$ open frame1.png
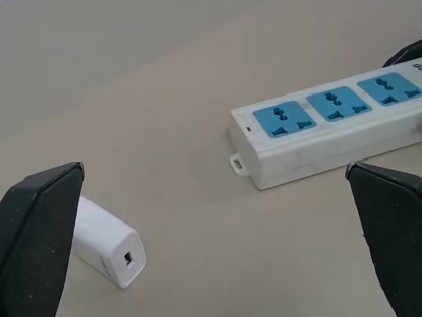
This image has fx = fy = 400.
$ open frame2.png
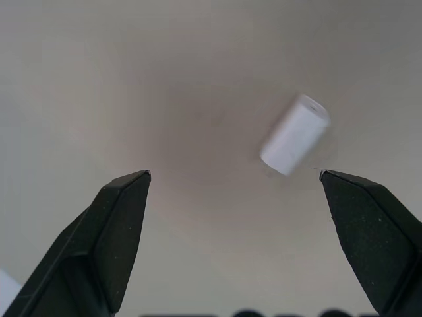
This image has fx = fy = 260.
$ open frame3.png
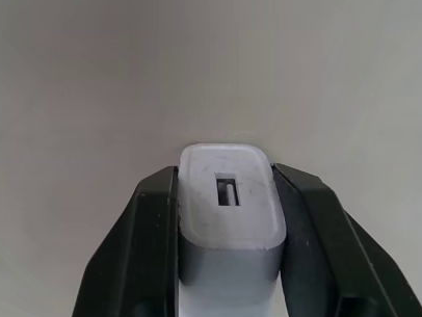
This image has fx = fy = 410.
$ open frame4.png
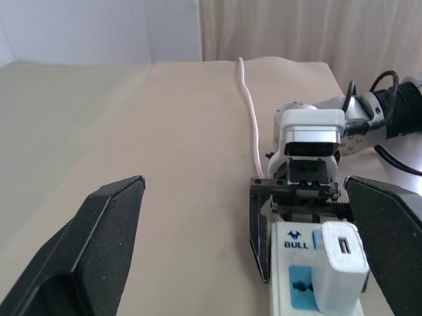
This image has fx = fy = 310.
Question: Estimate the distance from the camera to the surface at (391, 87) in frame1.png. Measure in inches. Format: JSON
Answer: {"answer_in": 11.2}

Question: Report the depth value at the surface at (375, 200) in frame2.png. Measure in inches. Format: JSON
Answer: {"answer_in": 2.8}

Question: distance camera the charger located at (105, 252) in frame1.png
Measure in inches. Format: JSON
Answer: {"answer_in": 8.0}

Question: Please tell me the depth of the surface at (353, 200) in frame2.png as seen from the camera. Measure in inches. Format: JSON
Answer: {"answer_in": 3.2}

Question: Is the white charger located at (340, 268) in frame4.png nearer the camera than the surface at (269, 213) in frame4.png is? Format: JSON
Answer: {"answer": true}

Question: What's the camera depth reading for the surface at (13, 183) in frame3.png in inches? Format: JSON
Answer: {"answer_in": 4.5}

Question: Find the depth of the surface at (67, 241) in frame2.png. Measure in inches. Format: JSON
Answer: {"answer_in": 2.4}

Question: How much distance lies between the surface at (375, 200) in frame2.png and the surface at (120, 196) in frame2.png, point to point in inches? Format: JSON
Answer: {"answer_in": 2.8}

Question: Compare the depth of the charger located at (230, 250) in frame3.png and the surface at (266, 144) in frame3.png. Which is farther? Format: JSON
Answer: {"answer": "surface at (266, 144) in frame3.png"}

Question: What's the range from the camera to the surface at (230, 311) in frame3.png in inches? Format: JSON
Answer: {"answer_in": 3.6}

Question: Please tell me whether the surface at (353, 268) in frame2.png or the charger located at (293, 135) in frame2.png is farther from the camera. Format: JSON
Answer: {"answer": "charger located at (293, 135) in frame2.png"}

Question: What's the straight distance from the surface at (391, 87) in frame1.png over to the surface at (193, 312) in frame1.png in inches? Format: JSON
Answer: {"answer_in": 7.8}

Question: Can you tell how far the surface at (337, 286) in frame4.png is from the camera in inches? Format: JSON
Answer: {"answer_in": 6.7}

